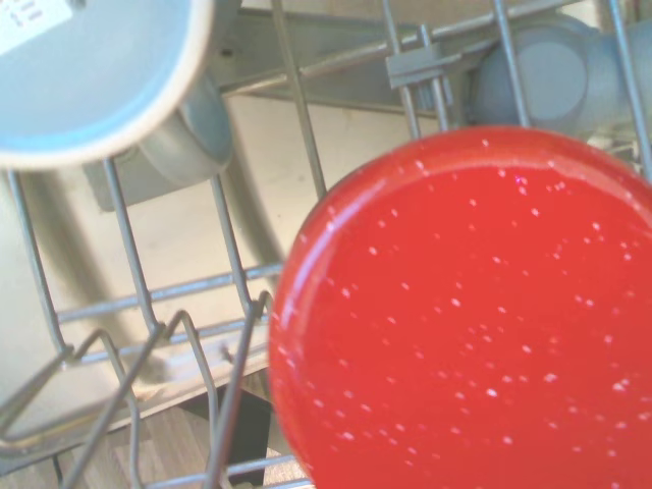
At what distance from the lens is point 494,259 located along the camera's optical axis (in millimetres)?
104

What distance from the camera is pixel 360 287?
10.5cm

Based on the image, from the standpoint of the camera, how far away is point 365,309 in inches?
4.13

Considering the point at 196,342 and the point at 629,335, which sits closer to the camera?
the point at 629,335

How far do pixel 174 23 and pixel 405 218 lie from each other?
2.04 inches

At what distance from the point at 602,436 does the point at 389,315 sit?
0.138 feet

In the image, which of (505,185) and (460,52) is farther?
(460,52)

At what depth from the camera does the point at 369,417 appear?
106 millimetres

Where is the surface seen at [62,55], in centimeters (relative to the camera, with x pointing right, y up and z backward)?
(-4.9, 3.5, -11.0)

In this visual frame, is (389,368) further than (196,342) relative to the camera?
No

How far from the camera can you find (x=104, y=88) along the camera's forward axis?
11.2 cm

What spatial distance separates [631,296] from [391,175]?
0.045 metres

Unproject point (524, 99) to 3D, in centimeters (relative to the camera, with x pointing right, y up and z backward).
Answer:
(5.7, 4.5, -18.5)

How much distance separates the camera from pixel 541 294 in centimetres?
10.5

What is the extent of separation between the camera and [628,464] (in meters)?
0.106

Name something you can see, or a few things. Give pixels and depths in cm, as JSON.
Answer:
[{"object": "pale blue cup", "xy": [82, 71], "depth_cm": 11.2}]

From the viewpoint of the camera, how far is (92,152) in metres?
0.116

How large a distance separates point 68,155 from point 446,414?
0.084 metres
